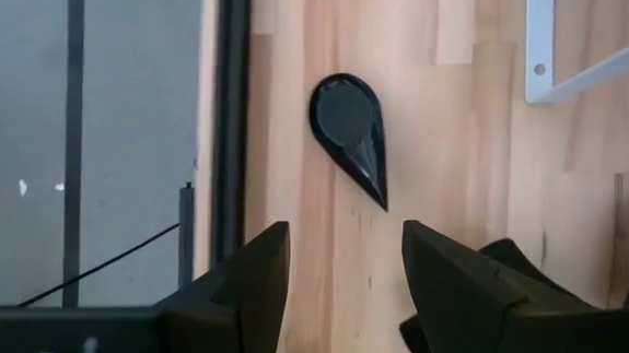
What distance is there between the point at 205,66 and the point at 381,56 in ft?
0.414

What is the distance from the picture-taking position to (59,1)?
4.447 ft

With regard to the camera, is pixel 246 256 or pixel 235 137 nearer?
pixel 246 256

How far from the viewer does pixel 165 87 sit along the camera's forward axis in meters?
1.251

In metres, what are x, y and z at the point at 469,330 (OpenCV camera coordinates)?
(0.030, 0.030, 0.069)

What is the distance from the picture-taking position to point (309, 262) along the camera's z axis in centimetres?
25.1

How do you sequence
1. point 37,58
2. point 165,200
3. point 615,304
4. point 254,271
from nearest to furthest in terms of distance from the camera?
point 254,271, point 615,304, point 165,200, point 37,58

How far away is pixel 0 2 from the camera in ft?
4.632

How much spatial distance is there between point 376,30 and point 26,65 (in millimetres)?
1669

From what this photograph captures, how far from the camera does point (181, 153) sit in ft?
4.048

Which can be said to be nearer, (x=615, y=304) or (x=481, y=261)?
(x=481, y=261)

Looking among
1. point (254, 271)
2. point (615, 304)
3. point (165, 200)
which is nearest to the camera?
point (254, 271)

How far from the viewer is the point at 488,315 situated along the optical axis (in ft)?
0.205

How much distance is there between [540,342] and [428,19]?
0.229 m

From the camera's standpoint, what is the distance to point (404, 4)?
23.8 cm

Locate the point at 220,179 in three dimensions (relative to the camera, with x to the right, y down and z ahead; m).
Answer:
(-0.067, 0.002, 0.253)

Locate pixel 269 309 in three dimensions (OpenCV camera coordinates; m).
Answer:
(-0.010, 0.030, 0.078)

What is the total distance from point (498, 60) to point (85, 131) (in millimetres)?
1469

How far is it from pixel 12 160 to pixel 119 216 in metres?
0.541

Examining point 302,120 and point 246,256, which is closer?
point 246,256

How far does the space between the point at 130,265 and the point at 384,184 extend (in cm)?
130.3

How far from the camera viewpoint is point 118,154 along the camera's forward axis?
4.226 ft

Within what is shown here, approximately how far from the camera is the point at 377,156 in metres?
0.226
